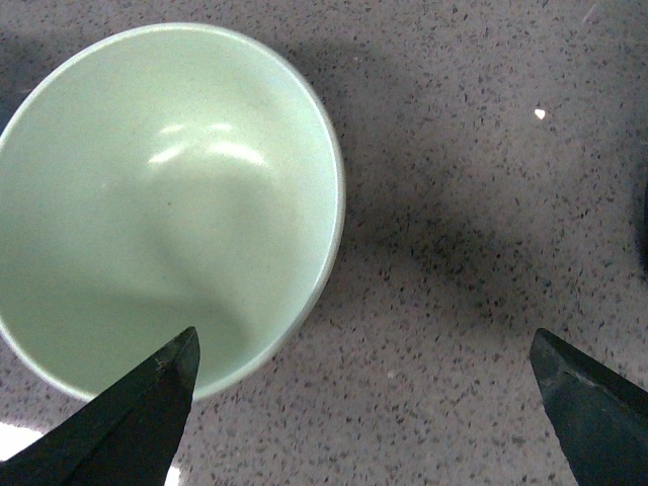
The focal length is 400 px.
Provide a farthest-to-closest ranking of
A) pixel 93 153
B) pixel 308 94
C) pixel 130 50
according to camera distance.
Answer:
pixel 93 153 → pixel 130 50 → pixel 308 94

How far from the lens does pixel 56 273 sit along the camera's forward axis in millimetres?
160

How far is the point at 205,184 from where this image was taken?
0.194 m

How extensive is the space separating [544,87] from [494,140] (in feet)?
0.108

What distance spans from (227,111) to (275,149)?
2.7cm

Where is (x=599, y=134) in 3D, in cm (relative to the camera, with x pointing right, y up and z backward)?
(11.9, 4.9, -17.2)

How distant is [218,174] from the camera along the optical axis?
0.635 ft

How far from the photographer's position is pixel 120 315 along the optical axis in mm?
168

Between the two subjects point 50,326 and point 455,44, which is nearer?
point 50,326

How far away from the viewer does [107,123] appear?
0.171m

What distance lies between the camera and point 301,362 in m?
0.176

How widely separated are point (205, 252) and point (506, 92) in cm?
15.7

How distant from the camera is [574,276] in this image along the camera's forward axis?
165 mm

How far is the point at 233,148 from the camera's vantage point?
18.9cm

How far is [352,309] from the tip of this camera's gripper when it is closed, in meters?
0.076

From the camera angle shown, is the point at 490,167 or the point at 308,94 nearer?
the point at 308,94

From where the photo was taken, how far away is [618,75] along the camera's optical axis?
17.5cm

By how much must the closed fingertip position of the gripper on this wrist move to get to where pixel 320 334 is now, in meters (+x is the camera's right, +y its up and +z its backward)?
(-0.010, -0.015, -0.076)

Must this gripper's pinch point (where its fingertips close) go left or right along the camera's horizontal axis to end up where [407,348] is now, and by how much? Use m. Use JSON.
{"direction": "right", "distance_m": 0.027}

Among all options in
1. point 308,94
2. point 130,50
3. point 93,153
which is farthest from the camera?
point 93,153

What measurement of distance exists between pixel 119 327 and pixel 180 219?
58mm

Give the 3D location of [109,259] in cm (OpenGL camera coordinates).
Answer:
(-9.8, -0.5, -18.3)

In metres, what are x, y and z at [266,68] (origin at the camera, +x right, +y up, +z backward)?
(-0.020, 0.062, -0.138)

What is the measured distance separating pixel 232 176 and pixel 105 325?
0.278ft

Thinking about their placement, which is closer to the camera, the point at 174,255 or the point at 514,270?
the point at 514,270

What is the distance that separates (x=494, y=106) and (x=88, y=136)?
17.7 centimetres

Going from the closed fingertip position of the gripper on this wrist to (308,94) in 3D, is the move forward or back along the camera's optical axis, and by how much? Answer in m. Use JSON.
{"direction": "forward", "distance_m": 0.028}
